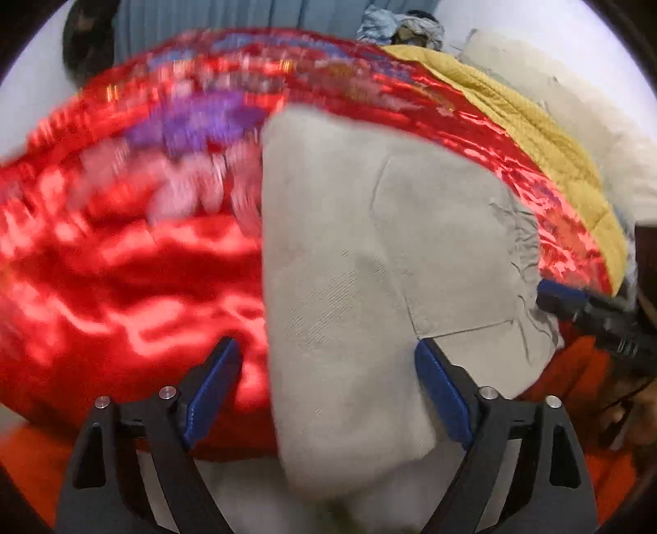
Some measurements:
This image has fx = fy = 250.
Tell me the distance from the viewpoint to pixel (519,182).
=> 0.338 m
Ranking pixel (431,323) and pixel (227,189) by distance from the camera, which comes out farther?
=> pixel (227,189)
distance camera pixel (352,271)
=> 0.112 m
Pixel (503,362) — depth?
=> 0.130 m
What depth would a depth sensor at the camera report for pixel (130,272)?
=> 0.112 m
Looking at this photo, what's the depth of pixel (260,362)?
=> 0.107 m
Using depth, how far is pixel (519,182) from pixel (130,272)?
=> 0.538 m
